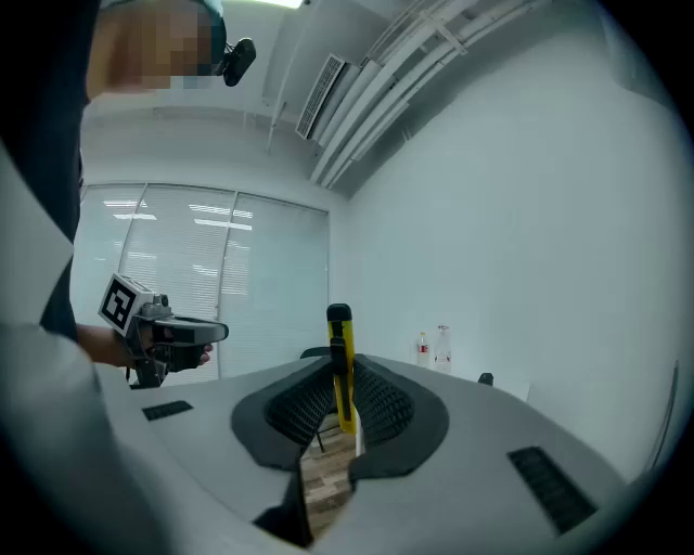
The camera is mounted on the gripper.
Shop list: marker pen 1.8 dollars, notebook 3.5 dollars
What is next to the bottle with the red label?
A clear spray bottle is next to it.
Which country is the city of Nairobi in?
Nairobi is in Kenya.
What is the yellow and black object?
It is a utility knife.
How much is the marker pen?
1.8 dollars
For this image, determine the depth of the surface at x=480, y=312.
The camera is 75 centimeters from the surface at x=480, y=312.
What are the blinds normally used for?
Blocking light and giving privacy
